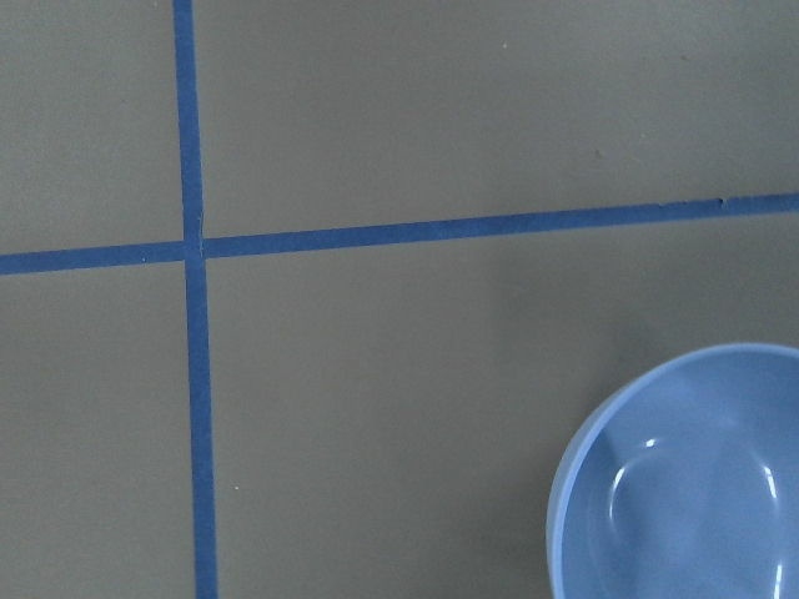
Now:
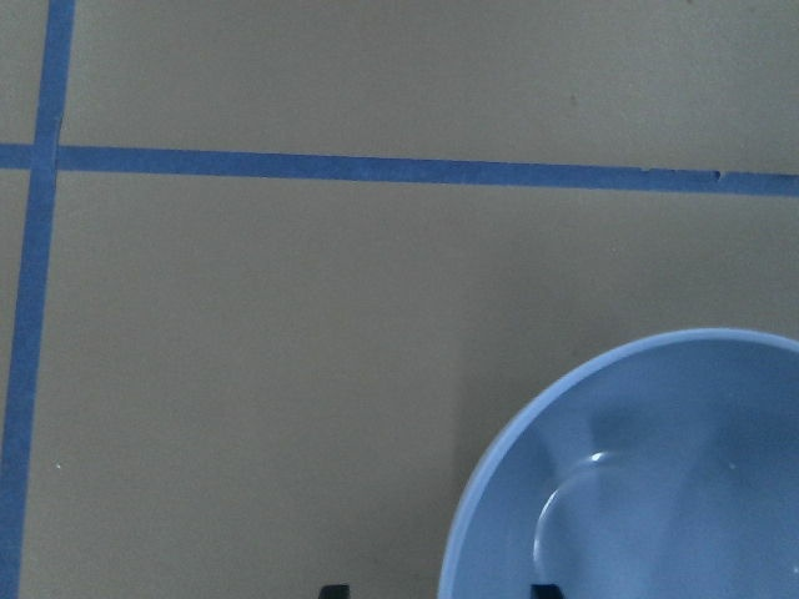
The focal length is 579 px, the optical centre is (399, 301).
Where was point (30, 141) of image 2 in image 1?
[181, 238]
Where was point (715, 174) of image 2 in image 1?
[719, 201]
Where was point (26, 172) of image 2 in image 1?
[182, 263]
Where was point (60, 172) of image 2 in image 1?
[207, 260]
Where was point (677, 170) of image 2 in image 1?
[688, 201]
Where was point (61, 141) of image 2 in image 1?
[205, 235]
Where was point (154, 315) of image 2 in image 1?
[293, 363]
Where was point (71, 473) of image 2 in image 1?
[247, 490]
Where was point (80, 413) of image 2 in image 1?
[248, 444]
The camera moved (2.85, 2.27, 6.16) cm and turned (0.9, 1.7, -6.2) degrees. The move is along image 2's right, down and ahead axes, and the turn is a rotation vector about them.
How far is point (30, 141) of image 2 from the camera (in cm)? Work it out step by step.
In image 1: (181, 238)
Lens distortion: small
Without the rotation = (181, 238) rotated by (-0.9, -1.7, 6.2) degrees = (169, 222)
Shift in x = 169 - 30 = 139 px
Pixels from centre = 169 - 399 = -230 px
Depth = (focal length · move right - pixels from centre · move ahead) / shift = (579 · 2.85 - (-230) · 6.16) / 139 = (1650.15 - (-1416.8)) / 139 = 3066.95 / 139 = 22.1 cm
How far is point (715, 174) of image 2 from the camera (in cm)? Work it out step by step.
In image 1: (719, 201)
Lens distortion: small
Without the rotation = (719, 201) rotated by (-0.9, -1.7, 6.2) degrees = (705, 245)
Shift in y = 245 - 174 = 71 px
Pixels from centre = 245 - 301 = -56 px
Depth = (focal length · move down - pixels from centre · move ahead) / shift = (579 · 2.27 - (-56) · 6.16) / 71 = (1314.33 - (-344.96)) / 71 = 1659.29 / 71 = 23.4 cm
